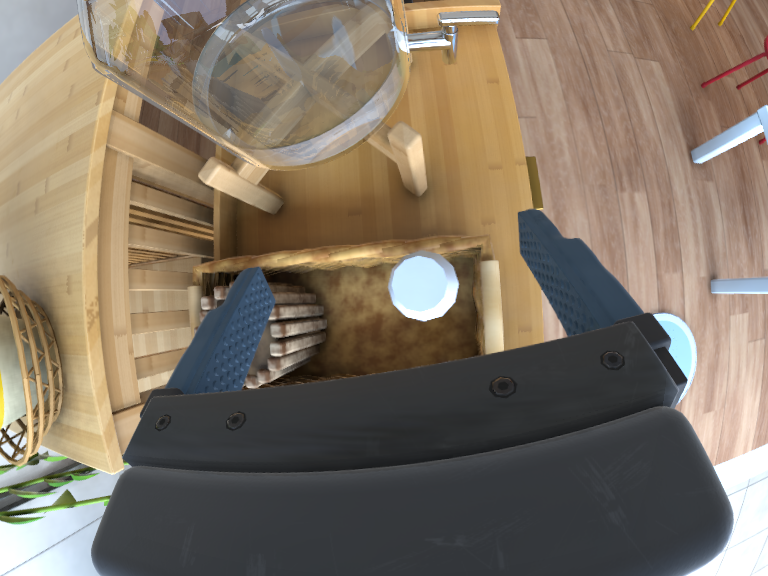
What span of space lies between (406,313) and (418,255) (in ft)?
0.154

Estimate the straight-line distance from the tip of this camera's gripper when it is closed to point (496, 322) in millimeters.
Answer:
171

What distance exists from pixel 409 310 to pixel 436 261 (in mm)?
34

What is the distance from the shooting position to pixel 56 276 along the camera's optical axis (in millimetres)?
233

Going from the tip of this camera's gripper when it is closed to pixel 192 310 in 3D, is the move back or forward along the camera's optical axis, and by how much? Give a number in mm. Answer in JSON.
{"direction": "forward", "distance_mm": 181}

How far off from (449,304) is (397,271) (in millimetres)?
59

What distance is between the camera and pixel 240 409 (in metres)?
0.067

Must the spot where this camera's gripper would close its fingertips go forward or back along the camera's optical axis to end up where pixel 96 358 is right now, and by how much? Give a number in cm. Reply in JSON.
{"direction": "forward", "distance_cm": 8.1}

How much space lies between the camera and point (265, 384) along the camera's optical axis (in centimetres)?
37.9

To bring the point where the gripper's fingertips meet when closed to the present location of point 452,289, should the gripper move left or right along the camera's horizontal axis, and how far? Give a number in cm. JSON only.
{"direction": "right", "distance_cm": 4.4}

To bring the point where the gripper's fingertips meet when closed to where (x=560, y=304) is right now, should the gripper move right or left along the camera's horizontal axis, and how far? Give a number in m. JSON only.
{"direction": "right", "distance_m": 0.054}

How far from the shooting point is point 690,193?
1.026 m

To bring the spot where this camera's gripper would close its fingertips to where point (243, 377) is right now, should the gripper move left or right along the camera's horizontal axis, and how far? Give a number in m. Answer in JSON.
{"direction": "left", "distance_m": 0.052}

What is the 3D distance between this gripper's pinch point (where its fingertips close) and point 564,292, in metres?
0.074

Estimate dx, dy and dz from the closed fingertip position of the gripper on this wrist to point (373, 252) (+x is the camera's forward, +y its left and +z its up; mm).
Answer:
(163, 11, 18)

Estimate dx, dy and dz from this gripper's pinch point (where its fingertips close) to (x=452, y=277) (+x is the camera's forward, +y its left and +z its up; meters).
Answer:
(0.096, -0.045, -0.005)

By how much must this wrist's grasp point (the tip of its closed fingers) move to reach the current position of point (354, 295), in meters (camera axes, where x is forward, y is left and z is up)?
(0.266, 0.036, -0.021)

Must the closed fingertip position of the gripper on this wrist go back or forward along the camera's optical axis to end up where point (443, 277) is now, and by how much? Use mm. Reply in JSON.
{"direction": "forward", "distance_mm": 65}

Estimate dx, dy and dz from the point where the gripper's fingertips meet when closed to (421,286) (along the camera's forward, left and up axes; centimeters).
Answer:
(6.7, -2.1, -1.2)

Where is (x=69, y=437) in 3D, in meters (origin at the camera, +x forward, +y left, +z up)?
(0.233, 0.294, -0.140)
